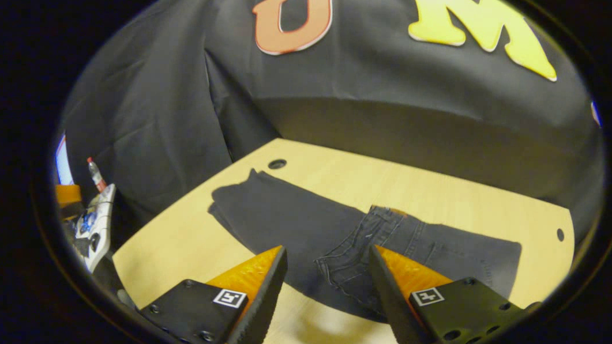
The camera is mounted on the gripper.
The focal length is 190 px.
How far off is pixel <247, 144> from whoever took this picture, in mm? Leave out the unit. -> 854
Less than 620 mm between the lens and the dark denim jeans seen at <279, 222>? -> yes
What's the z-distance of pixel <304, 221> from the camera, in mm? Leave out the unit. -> 328
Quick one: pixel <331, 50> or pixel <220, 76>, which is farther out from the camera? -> pixel <220, 76>
